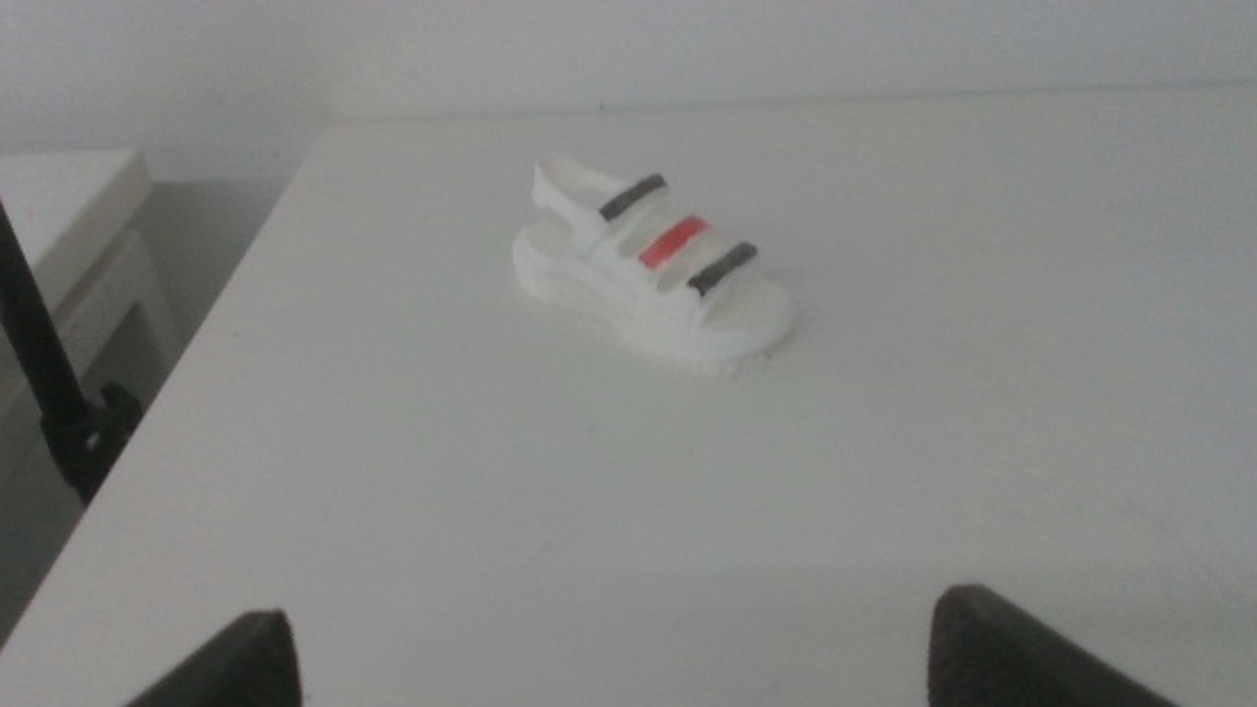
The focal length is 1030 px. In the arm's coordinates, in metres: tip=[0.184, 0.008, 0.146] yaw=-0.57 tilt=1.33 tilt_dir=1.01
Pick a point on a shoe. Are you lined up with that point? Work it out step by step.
Shoe: at (653, 265)
Going straight down, the gripper lands: below the image
Offset right in the image ≈ 0.016 m
Offset up in the image ≈ 0.269 m
Image right, in the arm's axes = (cos(yaw), sin(yaw)) = (cos(-0.57), sin(-0.57)) = (0.842, -0.540)
Image up, in the arm's axes = (-sin(yaw), cos(yaw)) = (0.540, 0.842)
Move = offset right × image right + offset up × image up = 0.016 × (0.842, -0.540) + 0.269 × (0.540, 0.842) = (0.159, 0.218) m
Target = tip + move = (0.184, 0.008) + (0.159, 0.218) = (0.343, 0.226) m
Length of the move = √(0.159² + 0.218²) = 0.270 m
Lined up (within 0.02 m)? 0.270 ≥ 0.02, so no
